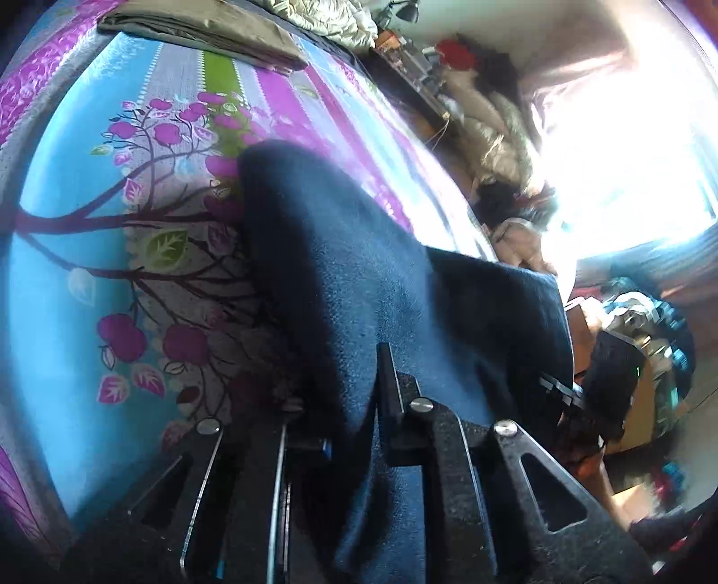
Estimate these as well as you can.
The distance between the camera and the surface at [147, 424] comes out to 0.08 meters.
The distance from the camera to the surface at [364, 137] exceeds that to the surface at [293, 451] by 0.34 meters.
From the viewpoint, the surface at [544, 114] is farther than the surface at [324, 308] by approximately 1.09 meters.
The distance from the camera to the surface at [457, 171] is 1.31 meters.
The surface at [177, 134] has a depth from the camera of 0.15 meters.
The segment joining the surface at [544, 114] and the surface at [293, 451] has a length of 2.02 meters.
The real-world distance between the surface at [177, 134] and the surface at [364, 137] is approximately 0.32 meters.
